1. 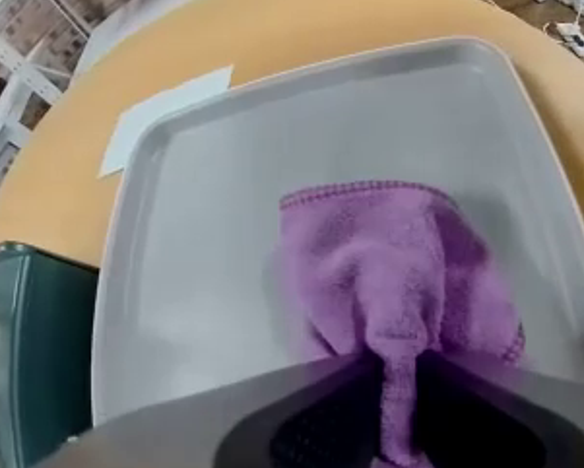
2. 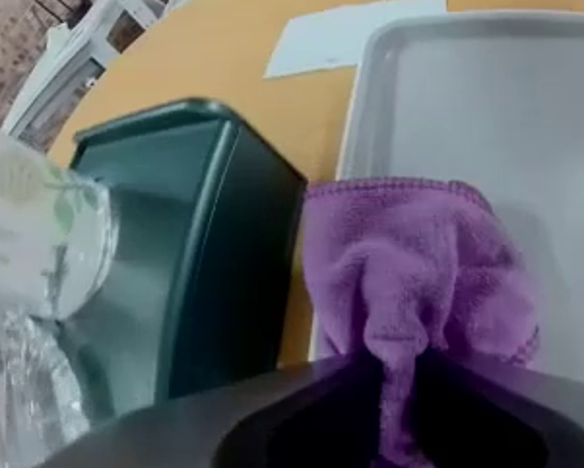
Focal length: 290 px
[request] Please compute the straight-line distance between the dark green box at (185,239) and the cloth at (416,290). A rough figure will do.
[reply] 9 cm
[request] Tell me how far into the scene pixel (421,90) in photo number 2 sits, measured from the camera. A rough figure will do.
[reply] 15 cm
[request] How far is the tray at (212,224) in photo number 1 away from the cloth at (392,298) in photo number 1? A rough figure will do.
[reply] 12 cm
